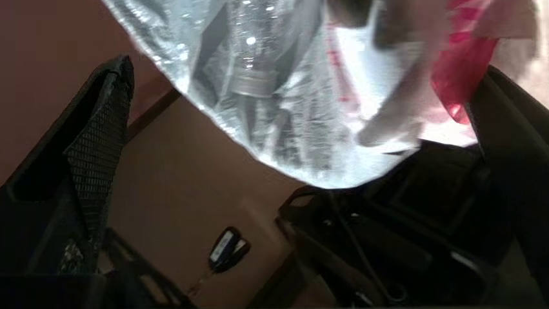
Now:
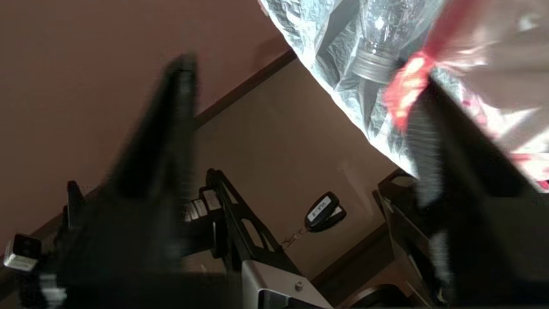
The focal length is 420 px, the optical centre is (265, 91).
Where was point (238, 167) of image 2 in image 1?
[131, 221]
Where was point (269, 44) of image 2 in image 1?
[149, 85]
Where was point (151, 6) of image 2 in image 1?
[8, 56]
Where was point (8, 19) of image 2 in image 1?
out of view
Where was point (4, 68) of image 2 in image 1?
out of view
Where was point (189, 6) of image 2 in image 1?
[54, 52]
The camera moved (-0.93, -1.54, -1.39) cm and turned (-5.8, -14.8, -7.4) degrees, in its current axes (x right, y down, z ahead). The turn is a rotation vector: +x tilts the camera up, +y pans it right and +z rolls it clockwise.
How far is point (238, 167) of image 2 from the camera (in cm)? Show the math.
Same point in image 1: (131, 221)
Lens distortion: small
With the camera's turn undone = (131, 221) rotated by (5.8, 14.8, 7.4) degrees = (234, 160)
Disparity in y = 160 - 167 = -7 px, too small to triangulate
Estimated depth ≈ 93.7 cm
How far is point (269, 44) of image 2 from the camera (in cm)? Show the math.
Same point in image 1: (149, 85)
Lens distortion: small
With the camera's turn undone = (149, 85) rotated by (5.8, 14.8, 7.4) degrees = (264, 36)
Disparity in y = 36 - 44 = -8 px, too small to triangulate
Estimated depth ≈ 83.3 cm
